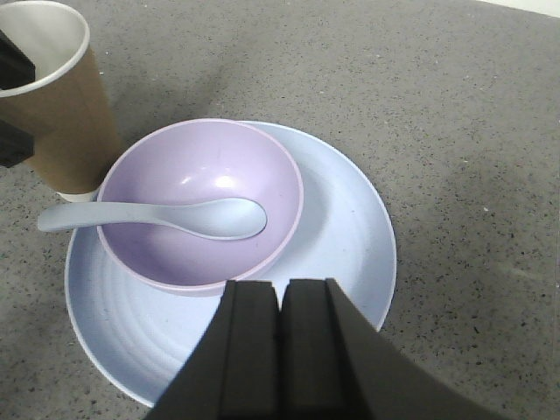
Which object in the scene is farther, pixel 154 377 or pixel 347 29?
pixel 347 29

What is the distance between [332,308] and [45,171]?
0.935 ft

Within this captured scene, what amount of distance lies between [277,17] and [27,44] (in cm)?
27.7

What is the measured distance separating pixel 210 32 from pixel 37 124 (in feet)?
0.854

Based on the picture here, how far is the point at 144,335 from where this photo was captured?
0.283m

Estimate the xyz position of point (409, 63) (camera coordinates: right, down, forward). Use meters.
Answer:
(0.131, -0.137, 0.451)

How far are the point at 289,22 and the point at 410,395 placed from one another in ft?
1.570

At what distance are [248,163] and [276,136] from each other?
0.139 feet

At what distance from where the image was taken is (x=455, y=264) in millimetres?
323

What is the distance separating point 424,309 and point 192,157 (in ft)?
0.660

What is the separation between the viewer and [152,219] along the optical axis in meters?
0.285

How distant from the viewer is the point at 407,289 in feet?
1.024

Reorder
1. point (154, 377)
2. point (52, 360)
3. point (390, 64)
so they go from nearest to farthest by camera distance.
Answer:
1. point (154, 377)
2. point (52, 360)
3. point (390, 64)

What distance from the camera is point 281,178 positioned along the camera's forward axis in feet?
1.026

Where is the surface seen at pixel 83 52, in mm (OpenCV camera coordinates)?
(-118, -86, 262)

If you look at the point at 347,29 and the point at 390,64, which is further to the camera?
the point at 347,29

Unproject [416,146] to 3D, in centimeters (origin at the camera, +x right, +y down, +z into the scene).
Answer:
(11.8, -4.4, 38.7)

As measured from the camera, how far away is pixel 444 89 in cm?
42.9

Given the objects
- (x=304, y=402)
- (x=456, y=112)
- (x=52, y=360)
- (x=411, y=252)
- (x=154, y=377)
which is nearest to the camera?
(x=304, y=402)

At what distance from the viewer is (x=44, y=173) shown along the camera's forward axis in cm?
31.9

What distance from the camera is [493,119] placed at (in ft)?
1.336

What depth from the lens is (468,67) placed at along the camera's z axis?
448 mm
